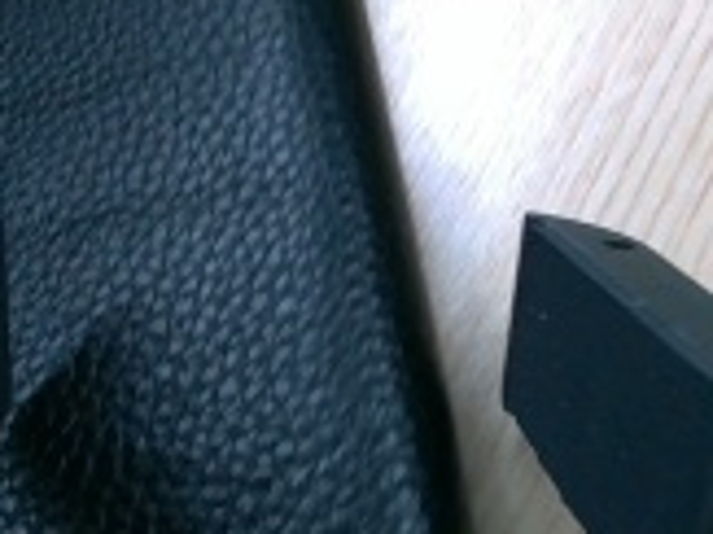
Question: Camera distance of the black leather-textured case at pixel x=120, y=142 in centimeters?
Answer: Relative to the camera, the black leather-textured case at pixel x=120, y=142 sits at a depth of 11.2 centimeters.

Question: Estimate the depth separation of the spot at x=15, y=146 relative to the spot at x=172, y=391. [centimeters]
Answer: The range offset of the spot at x=15, y=146 beyond the spot at x=172, y=391 is 2.3 centimeters.

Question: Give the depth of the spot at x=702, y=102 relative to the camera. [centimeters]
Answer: Relative to the camera, the spot at x=702, y=102 sits at a depth of 13.1 centimeters.

